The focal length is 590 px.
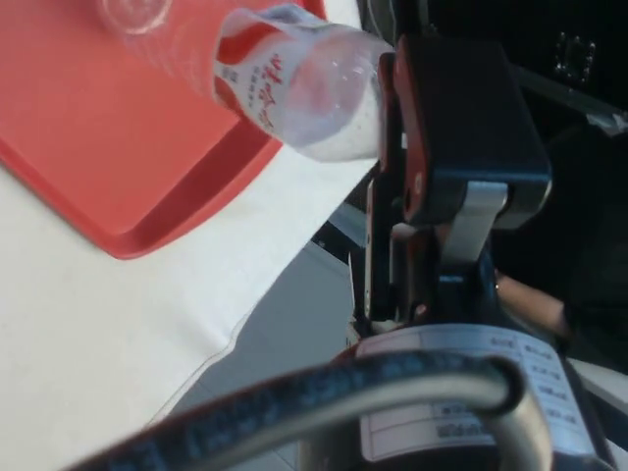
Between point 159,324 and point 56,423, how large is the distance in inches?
4.66

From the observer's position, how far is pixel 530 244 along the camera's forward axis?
4.802ft

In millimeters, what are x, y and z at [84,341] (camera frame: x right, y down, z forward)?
(-190, 79, 494)

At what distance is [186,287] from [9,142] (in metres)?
0.242

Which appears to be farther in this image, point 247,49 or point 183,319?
point 183,319

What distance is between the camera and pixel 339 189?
69.5cm

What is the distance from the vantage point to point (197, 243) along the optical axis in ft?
1.780

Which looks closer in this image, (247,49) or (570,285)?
(247,49)

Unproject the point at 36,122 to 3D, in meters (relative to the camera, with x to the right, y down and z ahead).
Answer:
(-0.166, -0.074, 0.359)

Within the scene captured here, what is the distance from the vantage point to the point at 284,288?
1315mm

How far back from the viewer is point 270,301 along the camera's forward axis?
1.311m

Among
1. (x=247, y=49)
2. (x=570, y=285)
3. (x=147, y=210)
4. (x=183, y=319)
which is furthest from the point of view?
(x=570, y=285)

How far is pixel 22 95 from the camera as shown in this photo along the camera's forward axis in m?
0.343

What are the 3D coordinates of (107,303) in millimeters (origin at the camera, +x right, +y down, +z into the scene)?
(-171, 47, 492)

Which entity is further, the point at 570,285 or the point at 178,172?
the point at 570,285

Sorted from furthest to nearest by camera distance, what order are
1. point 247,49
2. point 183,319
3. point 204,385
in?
point 204,385 > point 183,319 > point 247,49

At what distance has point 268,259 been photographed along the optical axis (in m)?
0.652

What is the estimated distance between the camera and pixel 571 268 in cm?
141.3

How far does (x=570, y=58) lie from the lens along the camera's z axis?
5.266 ft

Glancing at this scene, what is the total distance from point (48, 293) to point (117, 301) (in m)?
0.069

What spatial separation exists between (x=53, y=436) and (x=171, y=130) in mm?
291

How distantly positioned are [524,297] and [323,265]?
527mm

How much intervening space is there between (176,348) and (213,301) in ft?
0.194
